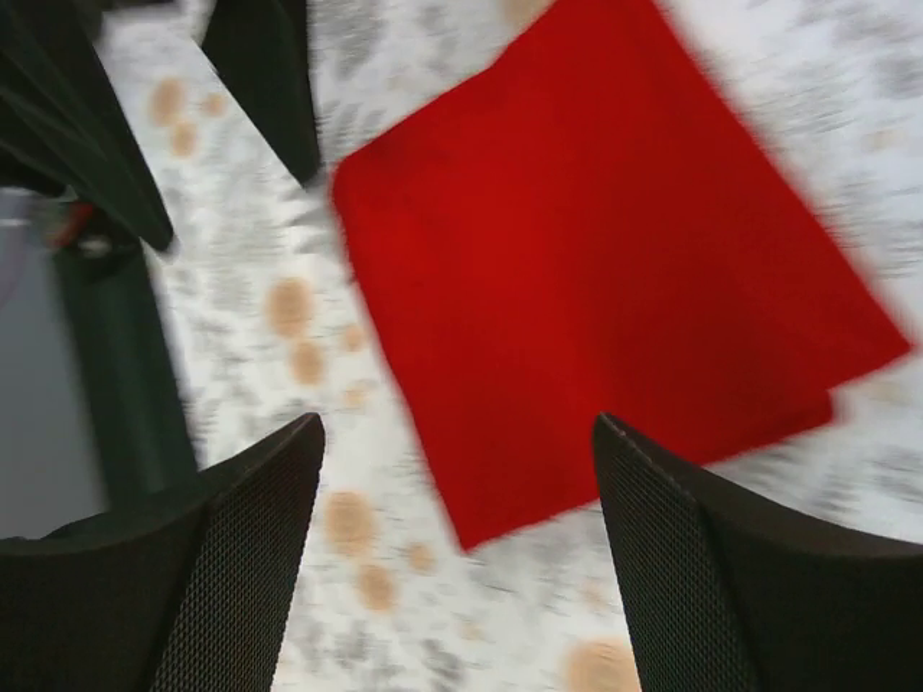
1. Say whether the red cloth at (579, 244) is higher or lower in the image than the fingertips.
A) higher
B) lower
A
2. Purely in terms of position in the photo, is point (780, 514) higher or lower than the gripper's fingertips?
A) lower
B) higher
A
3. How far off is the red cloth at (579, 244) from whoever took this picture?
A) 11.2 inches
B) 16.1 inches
A
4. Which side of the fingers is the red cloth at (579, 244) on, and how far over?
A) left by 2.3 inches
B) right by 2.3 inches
B
